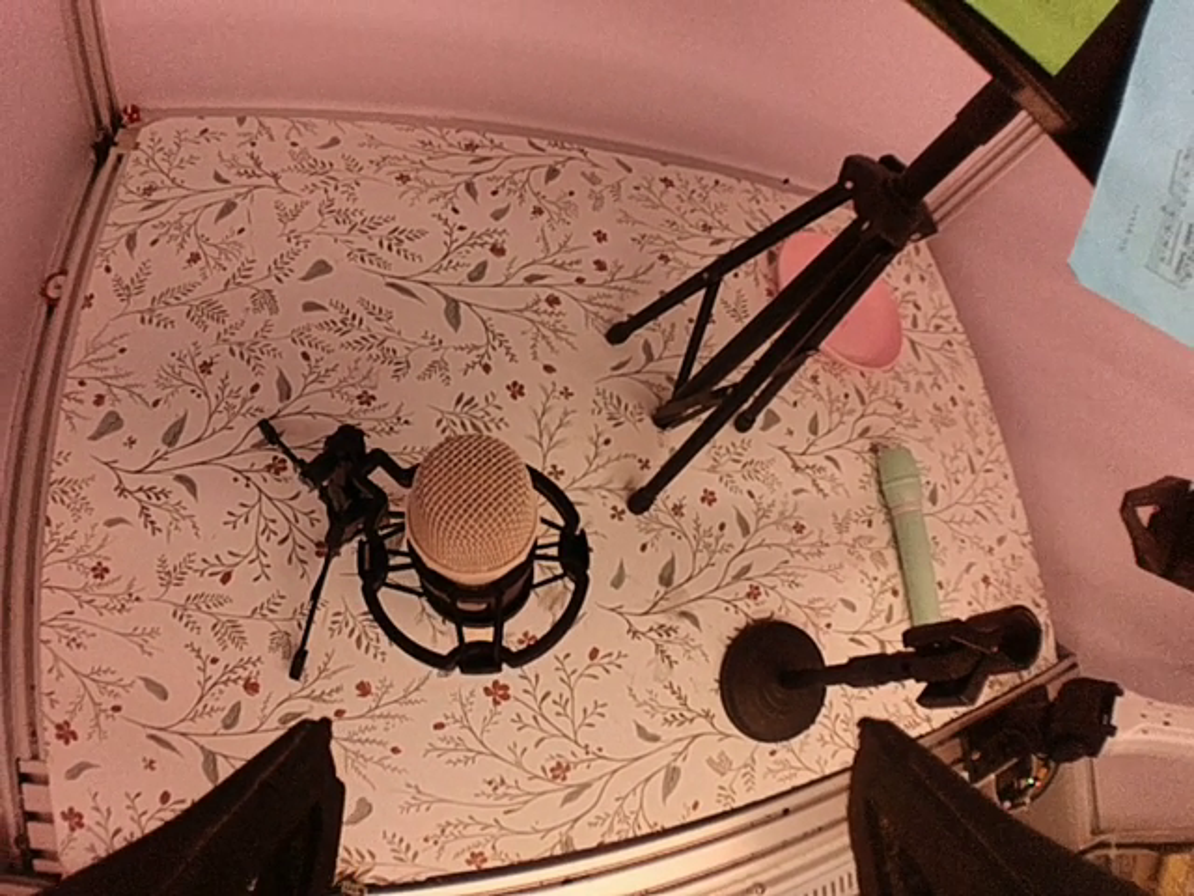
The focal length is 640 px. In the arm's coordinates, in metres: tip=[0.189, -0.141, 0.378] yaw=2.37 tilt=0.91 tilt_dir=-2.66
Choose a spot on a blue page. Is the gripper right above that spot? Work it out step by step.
Blue page: pixel (1133, 252)
Going straight down, the gripper lands at: (395, 705)
Error right in the image ≈ 0.218 m
Error up in the image ≈ 0.156 m
Image right, in the arm's axes = (cos(yaw), sin(yaw)) = (cos(2.37), sin(2.37)) = (-0.717, 0.697)
Image up, in the arm's axes = (-sin(yaw), cos(yaw)) = (-0.697, -0.717)
Move = error right × image right + error up × image up = 0.218 × (-0.717, 0.697) + 0.156 × (-0.697, -0.717) = (-0.265, 0.040) m
New position = tip + move = (0.189, -0.141) + (-0.265, 0.040) = (-0.076, -0.101) m
Length of the move = √((-0.265)² + 0.040²) = 0.268 m
Lined up (within 0.02 m)? 0.268 ≥ 0.02, so no
